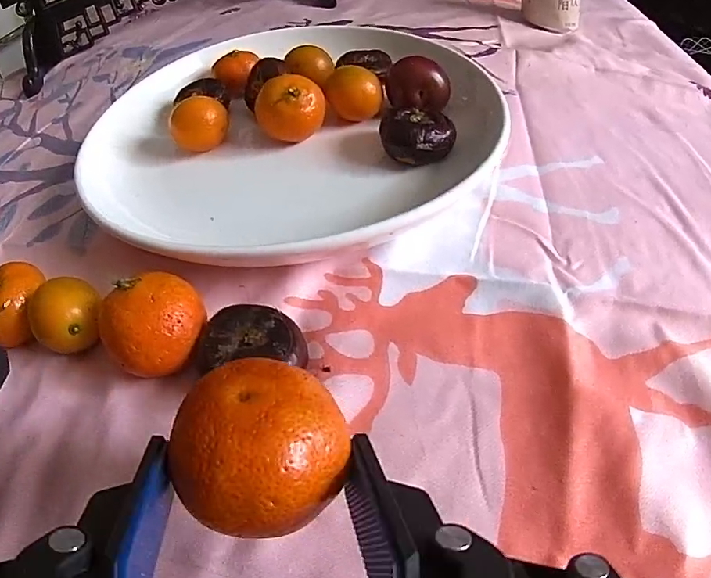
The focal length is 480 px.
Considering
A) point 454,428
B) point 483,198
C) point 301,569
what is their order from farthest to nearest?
1. point 483,198
2. point 454,428
3. point 301,569

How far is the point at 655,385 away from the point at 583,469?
52mm

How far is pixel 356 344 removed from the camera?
19.0cm

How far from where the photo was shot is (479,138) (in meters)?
0.244

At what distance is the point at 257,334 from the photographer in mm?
173

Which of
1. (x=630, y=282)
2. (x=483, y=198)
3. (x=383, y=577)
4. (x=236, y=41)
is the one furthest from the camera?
(x=236, y=41)

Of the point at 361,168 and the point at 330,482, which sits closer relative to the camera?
the point at 330,482

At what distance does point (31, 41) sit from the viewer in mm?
433

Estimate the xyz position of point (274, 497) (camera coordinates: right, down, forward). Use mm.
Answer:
(-16, 45, 95)

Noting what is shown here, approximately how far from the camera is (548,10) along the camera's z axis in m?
0.408

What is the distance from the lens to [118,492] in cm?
8.0

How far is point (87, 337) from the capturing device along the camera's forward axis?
0.602ft

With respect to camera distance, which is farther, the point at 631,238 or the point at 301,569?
the point at 631,238

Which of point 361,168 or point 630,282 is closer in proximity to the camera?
point 630,282

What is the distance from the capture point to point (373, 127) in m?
0.284

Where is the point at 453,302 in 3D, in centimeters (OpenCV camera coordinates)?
(4.2, 0.5, 20.2)

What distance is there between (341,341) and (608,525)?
125mm

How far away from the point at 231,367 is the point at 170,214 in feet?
0.521

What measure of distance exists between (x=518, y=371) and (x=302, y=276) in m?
0.103

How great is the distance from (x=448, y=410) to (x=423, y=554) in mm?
100

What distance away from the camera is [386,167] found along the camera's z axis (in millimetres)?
258

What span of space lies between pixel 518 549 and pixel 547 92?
303mm

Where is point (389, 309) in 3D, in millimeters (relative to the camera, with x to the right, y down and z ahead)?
(14, 8, 202)
